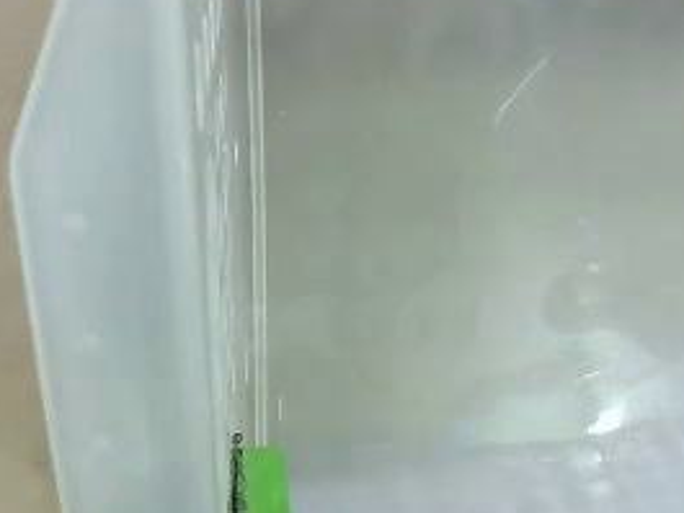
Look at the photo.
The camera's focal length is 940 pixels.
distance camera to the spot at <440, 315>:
7 in
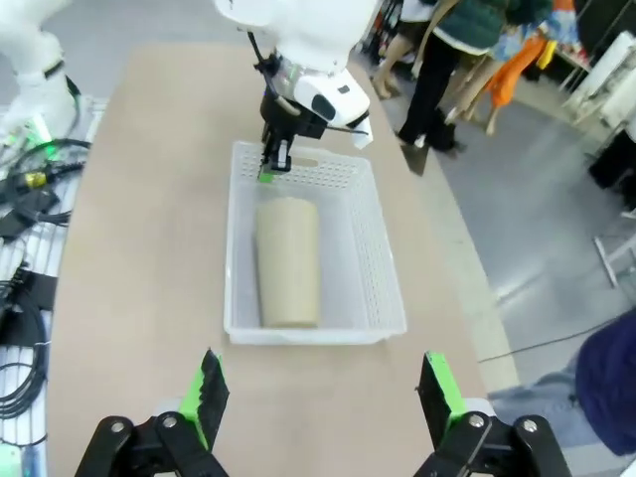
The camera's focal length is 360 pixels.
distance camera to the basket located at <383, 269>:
18 in
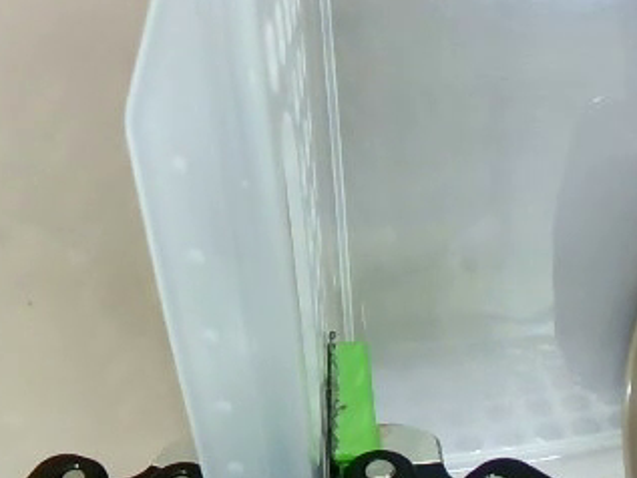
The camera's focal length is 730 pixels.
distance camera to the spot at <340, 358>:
6 in
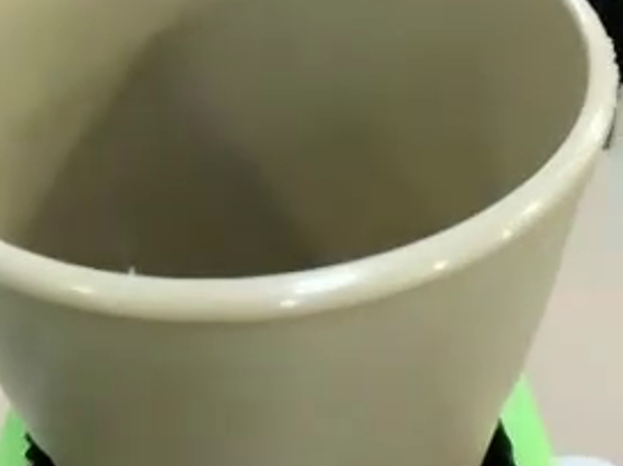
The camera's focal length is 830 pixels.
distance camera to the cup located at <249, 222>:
6 in
